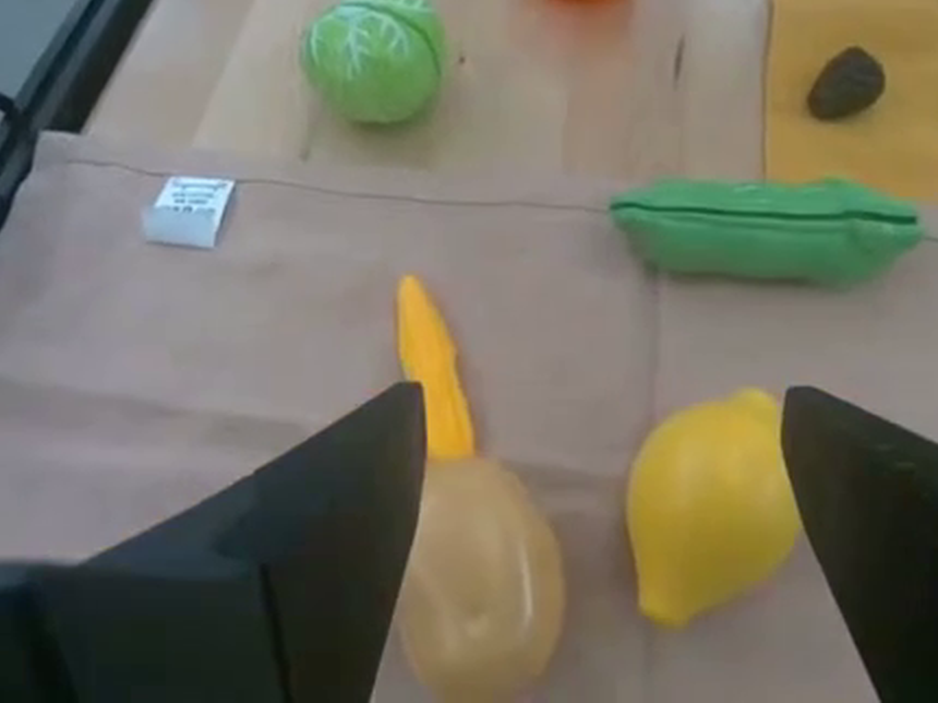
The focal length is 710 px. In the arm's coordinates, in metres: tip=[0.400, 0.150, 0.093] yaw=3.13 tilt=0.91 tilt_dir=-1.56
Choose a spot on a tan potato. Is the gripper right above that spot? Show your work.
Tan potato: at (480, 575)
Where the gripper would land: (596, 566)
Offset right in the picture ≈ -0.027 m
Offset up in the picture ≈ -0.008 m
Picture right, in the arm's axes = (cos(yaw), sin(yaw)) = (cos(3.13), sin(3.13)) = (-1.000, 0.012)
Picture up, in the arm's axes = (-sin(yaw), cos(yaw)) = (-0.012, -1.000)
Move = offset right × picture right + offset up × picture up = -0.027 × (-1.000, 0.012) + (-0.008) × (-0.012, -1.000) = (0.027, 0.008) m
Goal = tip + move = (0.400, 0.150) + (0.027, 0.008) = (0.427, 0.158) m
Length of the move = √(0.027² + 0.008²) = 0.028 m
Lined up (within 0.02 m)? 0.028 ≥ 0.02, so no
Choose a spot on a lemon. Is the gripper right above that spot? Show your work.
Lemon: at (714, 507)
Where the gripper would land: (596, 566)
Offset right in the picture ≈ 0.027 m
Offset up in the picture ≈ 0.005 m
Picture right, in the arm's axes = (cos(yaw), sin(yaw)) = (cos(3.13), sin(3.13)) = (-1.000, 0.012)
Picture up, in the arm's axes = (-sin(yaw), cos(yaw)) = (-0.012, -1.000)
Move = offset right × picture right + offset up × picture up = 0.027 × (-1.000, 0.012) + 0.005 × (-0.012, -1.000) = (-0.027, -0.005) m
Goal = tip + move = (0.400, 0.150) + (-0.027, -0.005) = (0.373, 0.145) m
Length of the move = √((-0.027)² + (-0.005)²) = 0.027 m
Lined up (within 0.02 m)? 0.027 ≥ 0.02, so no
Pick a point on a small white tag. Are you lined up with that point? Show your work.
Small white tag: at (190, 212)
Where the gripper would land: (596, 566)
Offset right in the picture ≈ -0.138 m
Offset up in the picture ≈ 0.119 m
Picture right, in the arm's axes = (cos(yaw), sin(yaw)) = (cos(3.13), sin(3.13)) = (-1.000, 0.012)
Picture up, in the arm's axes = (-sin(yaw), cos(yaw)) = (-0.012, -1.000)
Move = offset right × picture right + offset up × picture up = -0.138 × (-1.000, 0.012) + 0.119 × (-0.012, -1.000) = (0.137, -0.121) m
Goal = tip + move = (0.400, 0.150) + (0.137, -0.121) = (0.537, 0.029) m
Length of the move = √(0.137² + (-0.121)²) = 0.183 m
Lined up (within 0.02 m)? 0.183 ≥ 0.02, so no
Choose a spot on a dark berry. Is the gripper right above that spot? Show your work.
Dark berry: at (849, 79)
Where the gripper would land: (596, 566)
Offset right in the picture ≈ 0.100 m
Offset up in the picture ≈ 0.167 m
Picture right, in the arm's axes = (cos(yaw), sin(yaw)) = (cos(3.13), sin(3.13)) = (-1.000, 0.012)
Picture up, in the arm's axes = (-sin(yaw), cos(yaw)) = (-0.012, -1.000)
Move = offset right × picture right + offset up × picture up = 0.100 × (-1.000, 0.012) + 0.167 × (-0.012, -1.000) = (-0.102, -0.166) m
Goal = tip + move = (0.400, 0.150) + (-0.102, -0.166) = (0.298, -0.016) m
Length of the move = √((-0.102)² + (-0.166)²) = 0.195 m
Lined up (within 0.02 m)? 0.195 ≥ 0.02, so no
